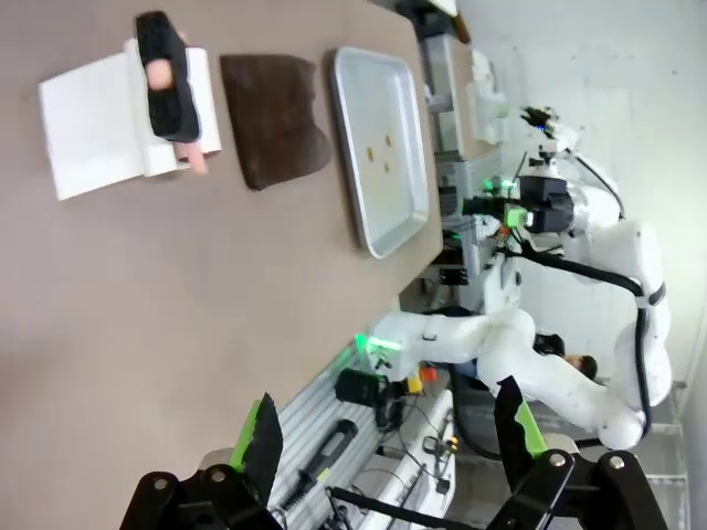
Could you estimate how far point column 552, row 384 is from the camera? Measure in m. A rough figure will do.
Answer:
0.73 m, roughly.
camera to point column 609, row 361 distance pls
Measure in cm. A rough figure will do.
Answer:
Approximately 334 cm.
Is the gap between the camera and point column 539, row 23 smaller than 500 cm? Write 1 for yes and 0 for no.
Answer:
1
